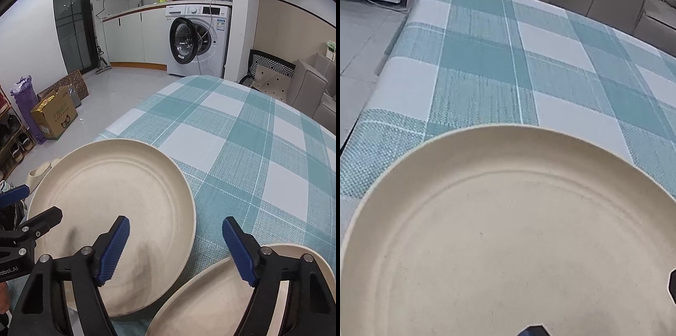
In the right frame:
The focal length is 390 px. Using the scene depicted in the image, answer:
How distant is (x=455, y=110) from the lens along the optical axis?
0.807ft

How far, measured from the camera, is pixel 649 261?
0.667ft

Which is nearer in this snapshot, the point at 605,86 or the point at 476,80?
the point at 476,80

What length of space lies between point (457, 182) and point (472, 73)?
13.3 centimetres

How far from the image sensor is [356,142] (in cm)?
19.8

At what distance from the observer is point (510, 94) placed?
28.4 centimetres

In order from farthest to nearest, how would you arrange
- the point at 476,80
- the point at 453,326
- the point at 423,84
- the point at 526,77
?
the point at 526,77 > the point at 476,80 > the point at 423,84 > the point at 453,326

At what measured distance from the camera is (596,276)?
18.7cm

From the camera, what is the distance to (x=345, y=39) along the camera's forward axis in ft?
3.859

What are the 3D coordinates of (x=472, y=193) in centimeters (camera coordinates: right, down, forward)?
(-1.7, 1.2, 18.4)

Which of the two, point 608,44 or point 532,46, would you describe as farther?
point 608,44

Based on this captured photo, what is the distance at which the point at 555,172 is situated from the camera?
213 mm

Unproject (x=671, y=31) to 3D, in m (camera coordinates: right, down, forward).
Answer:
(0.629, -0.496, 1.259)

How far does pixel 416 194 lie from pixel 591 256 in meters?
0.095

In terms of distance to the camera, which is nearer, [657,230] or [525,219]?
[525,219]

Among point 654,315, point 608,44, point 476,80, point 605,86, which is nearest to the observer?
point 654,315

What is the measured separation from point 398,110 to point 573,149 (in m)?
0.107

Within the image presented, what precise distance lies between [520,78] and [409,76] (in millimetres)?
93

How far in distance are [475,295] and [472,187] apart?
0.054 metres

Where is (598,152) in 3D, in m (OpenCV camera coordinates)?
(0.053, -0.010, 0.218)

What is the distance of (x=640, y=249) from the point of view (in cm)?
20.5

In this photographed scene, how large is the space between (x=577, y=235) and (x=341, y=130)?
797mm

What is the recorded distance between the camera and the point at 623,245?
0.669 feet
